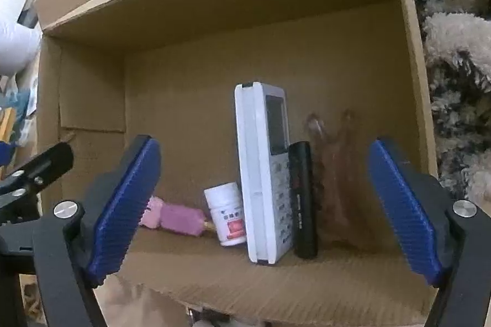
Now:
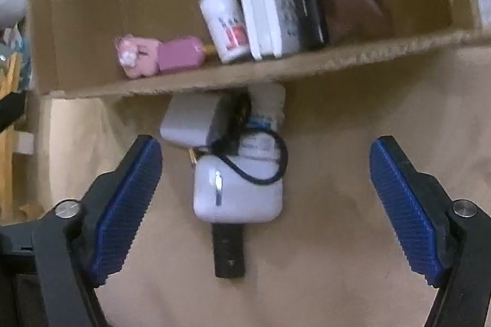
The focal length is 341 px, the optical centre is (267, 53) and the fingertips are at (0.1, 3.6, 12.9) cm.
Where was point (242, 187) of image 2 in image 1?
out of view
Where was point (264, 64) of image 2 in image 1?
[258, 269]
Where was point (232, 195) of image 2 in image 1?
out of view
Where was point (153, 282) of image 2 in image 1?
out of view
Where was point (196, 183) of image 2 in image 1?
out of view
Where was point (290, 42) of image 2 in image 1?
[284, 248]
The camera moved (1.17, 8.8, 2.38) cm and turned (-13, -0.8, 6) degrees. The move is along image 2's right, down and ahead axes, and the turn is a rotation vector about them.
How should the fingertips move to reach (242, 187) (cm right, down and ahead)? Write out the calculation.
Match in image 1: out of view, so can't triangulate
Depth ≈ 19.3 cm
Right of the camera ≈ -1.5 cm
Down from the camera ≈ 8.0 cm
From the fingertips = (right, down, depth) - fingertips = (-1.5, 8.0, 19.3) - (0.1, 3.6, 12.9) = (-1.6, 4.4, 6.4) cm
Between the fingers? no
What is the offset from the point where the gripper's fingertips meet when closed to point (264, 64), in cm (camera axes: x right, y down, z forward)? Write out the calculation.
Match in image 1: (258, 269)
Lens distortion: too large to triangulate
Depth ≈ 16.9 cm
Right of the camera = (x - centre x) * depth / focal length = (264 - 267) * 16.9 / 341 = -0.1 cm
Down from the camera = (y - centre y) * depth / focal length = (64 - 53) * 16.9 / 341 = 0.5 cm
From the fingertips = (right, down, depth) - fingertips = (-0.1, 0.5, 16.9) - (0.1, 3.6, 12.9) = (-0.2, -3.1, 4.0) cm
Between the fingers? no
